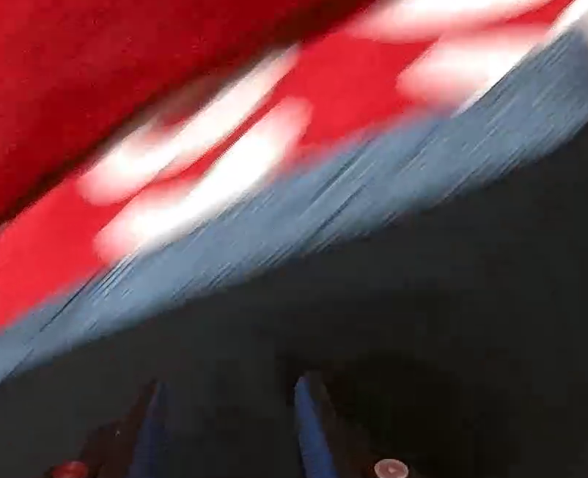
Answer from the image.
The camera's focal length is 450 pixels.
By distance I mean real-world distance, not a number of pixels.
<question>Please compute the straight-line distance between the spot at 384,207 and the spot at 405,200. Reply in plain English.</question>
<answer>The direct distance between the spot at 384,207 and the spot at 405,200 works out to 0.4 in.</answer>
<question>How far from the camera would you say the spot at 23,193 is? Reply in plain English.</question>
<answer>The distance from the camera to the spot at 23,193 is 11.8 in.</answer>
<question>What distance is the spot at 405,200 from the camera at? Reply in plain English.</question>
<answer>Looking through the camera, the spot at 405,200 is about 7.0 in away.</answer>
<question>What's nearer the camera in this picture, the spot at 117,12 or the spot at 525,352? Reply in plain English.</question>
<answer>Between the spot at 117,12 and the spot at 525,352, the one closer to the camera is the spot at 525,352.</answer>
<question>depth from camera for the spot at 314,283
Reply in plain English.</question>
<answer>The range from the camera to the spot at 314,283 is 7.3 in.</answer>
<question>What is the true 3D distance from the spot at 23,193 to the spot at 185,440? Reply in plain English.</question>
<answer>In the real scene, the spot at 23,193 and the spot at 185,440 are separated by 9.1 in, point to point.</answer>
